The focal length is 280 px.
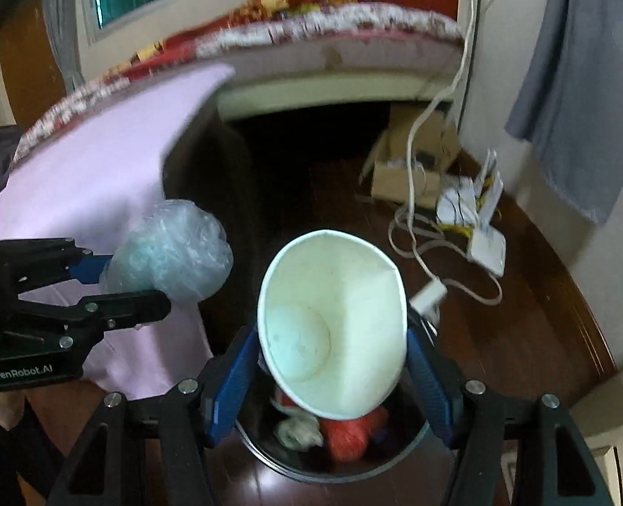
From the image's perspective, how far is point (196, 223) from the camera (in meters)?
0.147

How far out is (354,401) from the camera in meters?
0.108

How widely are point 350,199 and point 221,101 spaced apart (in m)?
0.485

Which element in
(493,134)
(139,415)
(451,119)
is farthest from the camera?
(451,119)

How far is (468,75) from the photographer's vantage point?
68.1 cm

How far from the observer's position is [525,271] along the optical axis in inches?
23.29

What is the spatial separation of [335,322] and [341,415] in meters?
0.048

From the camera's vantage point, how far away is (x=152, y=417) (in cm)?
6.4

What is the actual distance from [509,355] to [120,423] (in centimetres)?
66.0

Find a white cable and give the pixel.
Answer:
(422, 262)

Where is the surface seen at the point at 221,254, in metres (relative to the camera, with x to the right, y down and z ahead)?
(-0.050, 0.001, 0.146)

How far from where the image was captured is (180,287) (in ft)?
0.438

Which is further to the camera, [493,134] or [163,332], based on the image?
[493,134]

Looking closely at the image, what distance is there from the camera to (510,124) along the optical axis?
420mm

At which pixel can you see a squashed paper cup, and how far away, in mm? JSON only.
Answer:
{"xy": [331, 323], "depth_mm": 137}

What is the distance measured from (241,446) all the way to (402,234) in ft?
2.080

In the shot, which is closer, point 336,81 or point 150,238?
point 150,238

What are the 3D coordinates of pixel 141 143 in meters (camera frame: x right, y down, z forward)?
(-0.189, -0.120, 0.246)

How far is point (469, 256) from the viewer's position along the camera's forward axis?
601 mm

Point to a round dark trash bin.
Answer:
(384, 451)
